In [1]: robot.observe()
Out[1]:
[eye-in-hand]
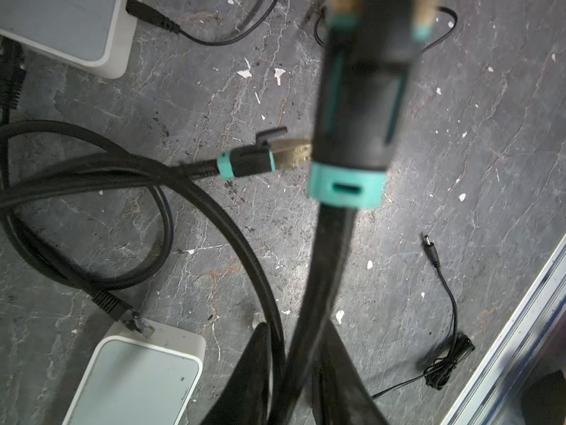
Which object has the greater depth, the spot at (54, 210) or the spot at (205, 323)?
spot at (205, 323)
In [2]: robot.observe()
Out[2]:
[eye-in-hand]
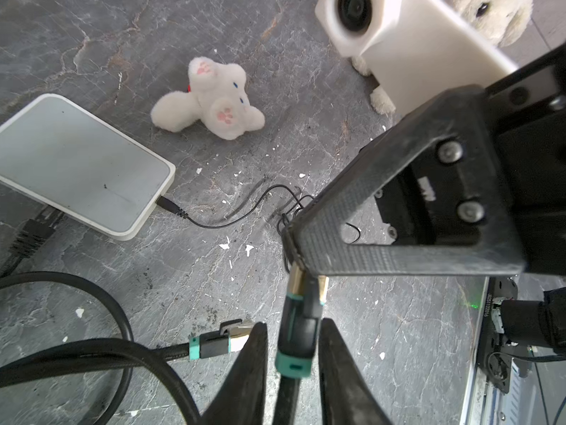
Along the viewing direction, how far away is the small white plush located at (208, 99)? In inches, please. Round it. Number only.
9
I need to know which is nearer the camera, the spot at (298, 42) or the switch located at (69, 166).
switch located at (69, 166)
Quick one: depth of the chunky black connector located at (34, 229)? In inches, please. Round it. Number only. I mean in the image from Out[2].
7
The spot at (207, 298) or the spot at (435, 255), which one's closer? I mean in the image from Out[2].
spot at (435, 255)
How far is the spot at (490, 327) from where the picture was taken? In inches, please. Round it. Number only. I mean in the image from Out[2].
15
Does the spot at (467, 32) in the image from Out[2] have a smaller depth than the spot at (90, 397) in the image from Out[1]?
yes
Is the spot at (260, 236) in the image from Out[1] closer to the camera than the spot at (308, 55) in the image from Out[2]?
yes
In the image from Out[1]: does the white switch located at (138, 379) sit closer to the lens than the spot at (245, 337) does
yes
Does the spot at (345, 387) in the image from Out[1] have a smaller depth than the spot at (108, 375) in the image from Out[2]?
yes
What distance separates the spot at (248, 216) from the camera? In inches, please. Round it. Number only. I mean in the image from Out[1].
7
